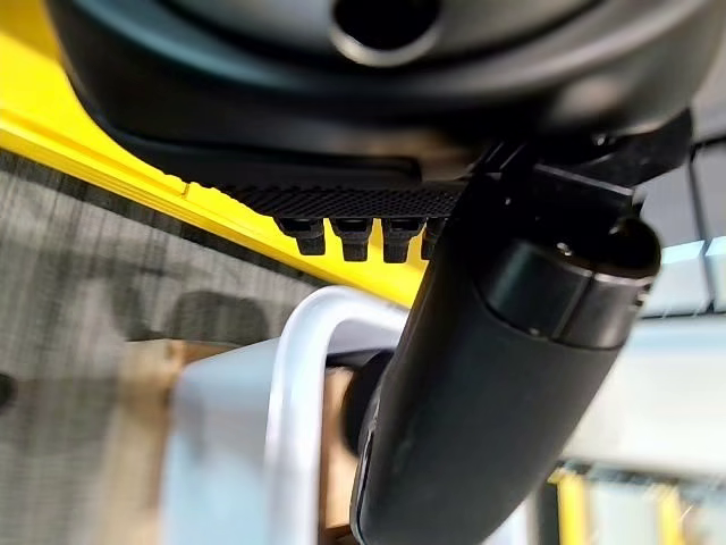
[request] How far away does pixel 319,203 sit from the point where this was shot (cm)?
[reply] 8.8cm from the camera.
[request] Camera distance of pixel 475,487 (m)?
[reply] Around 0.087m.
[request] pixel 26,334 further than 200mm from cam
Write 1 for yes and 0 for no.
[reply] 1
